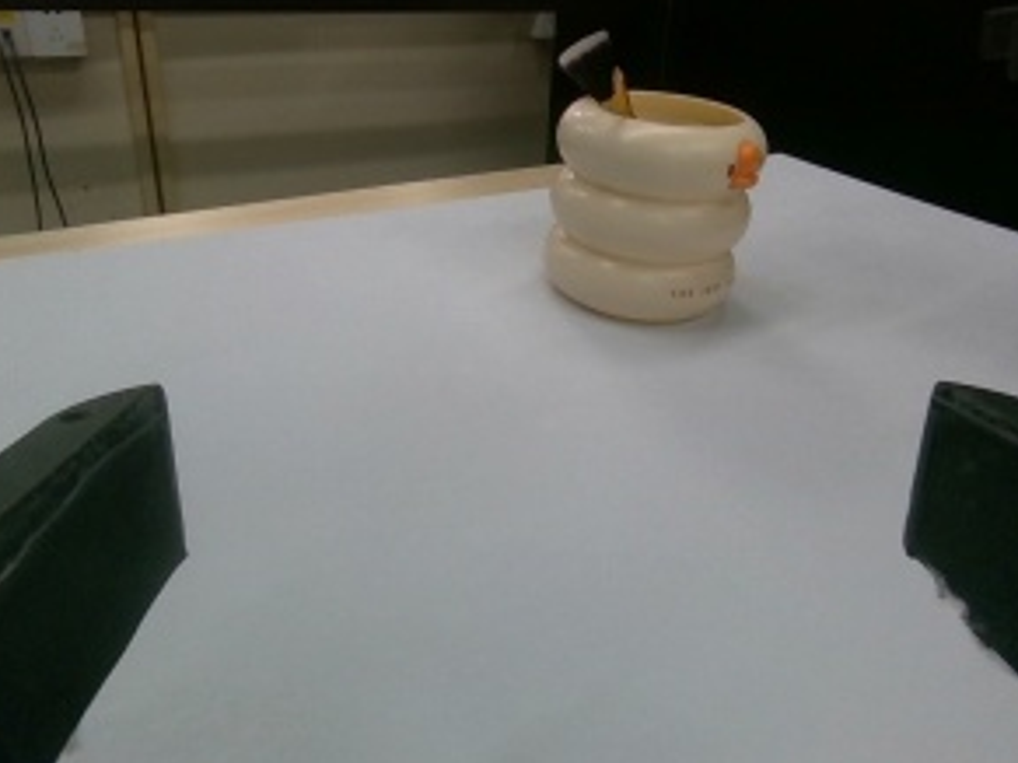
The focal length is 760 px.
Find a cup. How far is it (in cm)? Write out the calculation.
Location: (659, 204)
Edges: (558, 177), (747, 230)
Span in the image = sqrt((747 - 558)**2 + (230 - 177)**2) = 196 px
Physical span ~ 9.6 cm
Distance = focal length * physical span / span in the image = 760 * 9.6 / 196 = 37.2 cm
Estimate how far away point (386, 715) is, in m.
0.192
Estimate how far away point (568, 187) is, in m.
0.380
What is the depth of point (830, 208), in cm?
57.9
